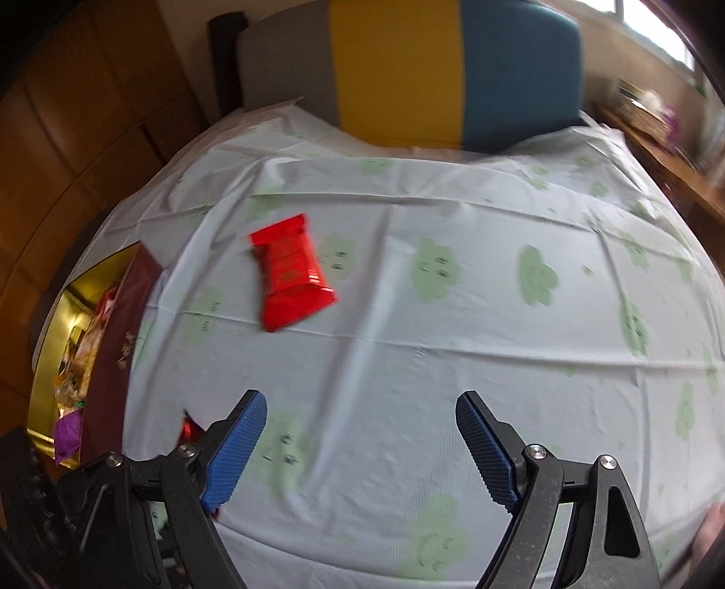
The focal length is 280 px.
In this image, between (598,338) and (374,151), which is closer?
(598,338)

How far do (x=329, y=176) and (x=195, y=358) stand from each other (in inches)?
10.16

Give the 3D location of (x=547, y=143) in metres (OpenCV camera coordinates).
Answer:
(0.494, -0.458, 0.504)

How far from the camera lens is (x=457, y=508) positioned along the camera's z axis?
5.38 inches

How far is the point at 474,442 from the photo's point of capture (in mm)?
90

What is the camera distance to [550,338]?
18.4 centimetres

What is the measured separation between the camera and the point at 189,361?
0.694ft

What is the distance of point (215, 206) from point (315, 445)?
32.0 centimetres

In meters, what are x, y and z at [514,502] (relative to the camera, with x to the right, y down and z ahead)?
(0.042, 0.050, 0.055)

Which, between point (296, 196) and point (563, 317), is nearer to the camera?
point (563, 317)

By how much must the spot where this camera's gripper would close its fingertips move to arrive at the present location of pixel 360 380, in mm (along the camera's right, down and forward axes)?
(-1, 7, 61)

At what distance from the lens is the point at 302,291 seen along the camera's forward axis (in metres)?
0.218

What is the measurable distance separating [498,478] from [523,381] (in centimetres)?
12.9

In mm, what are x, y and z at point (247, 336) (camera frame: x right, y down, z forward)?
(-94, 16, 218)

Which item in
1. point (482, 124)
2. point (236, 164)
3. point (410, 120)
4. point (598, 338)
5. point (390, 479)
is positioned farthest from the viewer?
point (410, 120)

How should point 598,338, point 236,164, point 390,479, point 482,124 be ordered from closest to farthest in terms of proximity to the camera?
point 390,479
point 598,338
point 236,164
point 482,124

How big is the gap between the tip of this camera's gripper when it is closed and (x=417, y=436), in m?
0.066

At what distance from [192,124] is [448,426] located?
1586 millimetres

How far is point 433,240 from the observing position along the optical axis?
24.6 centimetres

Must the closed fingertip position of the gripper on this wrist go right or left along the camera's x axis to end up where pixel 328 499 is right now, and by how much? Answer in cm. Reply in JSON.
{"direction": "left", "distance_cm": 2.1}

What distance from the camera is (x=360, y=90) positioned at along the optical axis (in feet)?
2.033

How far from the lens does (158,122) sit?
76.5 cm

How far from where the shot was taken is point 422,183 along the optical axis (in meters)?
0.290

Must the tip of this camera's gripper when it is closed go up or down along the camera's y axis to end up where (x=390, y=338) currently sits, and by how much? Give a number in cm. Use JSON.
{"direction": "up", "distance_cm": 2.0}

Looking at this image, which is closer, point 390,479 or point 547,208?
point 390,479

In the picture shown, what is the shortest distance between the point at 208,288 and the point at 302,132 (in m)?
0.532

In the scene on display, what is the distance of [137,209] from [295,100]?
0.556 meters
